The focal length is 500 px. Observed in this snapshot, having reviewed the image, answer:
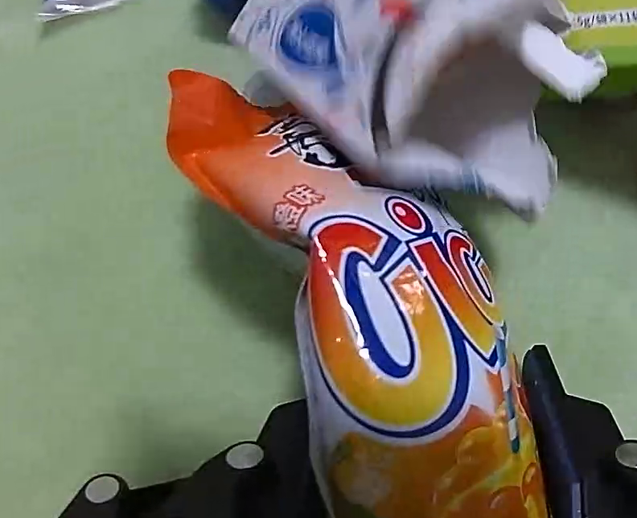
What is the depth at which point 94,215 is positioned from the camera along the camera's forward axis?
147mm

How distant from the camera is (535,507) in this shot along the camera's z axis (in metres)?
0.070

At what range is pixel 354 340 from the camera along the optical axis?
0.259 ft

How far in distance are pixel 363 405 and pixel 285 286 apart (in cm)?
6.6

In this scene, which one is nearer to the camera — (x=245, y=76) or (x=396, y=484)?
(x=396, y=484)

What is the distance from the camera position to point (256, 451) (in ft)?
0.268

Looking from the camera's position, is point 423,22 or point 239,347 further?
point 239,347

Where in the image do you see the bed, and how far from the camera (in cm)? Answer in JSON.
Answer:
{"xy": [34, 185], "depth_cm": 15.3}

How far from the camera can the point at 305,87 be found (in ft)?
0.304

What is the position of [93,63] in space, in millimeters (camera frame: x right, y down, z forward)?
(-91, -73, 170)

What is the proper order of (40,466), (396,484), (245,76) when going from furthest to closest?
1. (245,76)
2. (40,466)
3. (396,484)

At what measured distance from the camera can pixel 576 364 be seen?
126 millimetres

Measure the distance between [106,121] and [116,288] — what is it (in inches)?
2.38

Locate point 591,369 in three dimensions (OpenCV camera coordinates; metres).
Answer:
(0.077, 0.033, 0.125)

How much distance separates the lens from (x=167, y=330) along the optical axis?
13.5 cm

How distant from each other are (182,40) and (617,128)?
16.7cm

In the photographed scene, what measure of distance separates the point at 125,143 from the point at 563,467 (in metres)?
0.154

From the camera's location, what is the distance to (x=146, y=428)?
0.126 metres
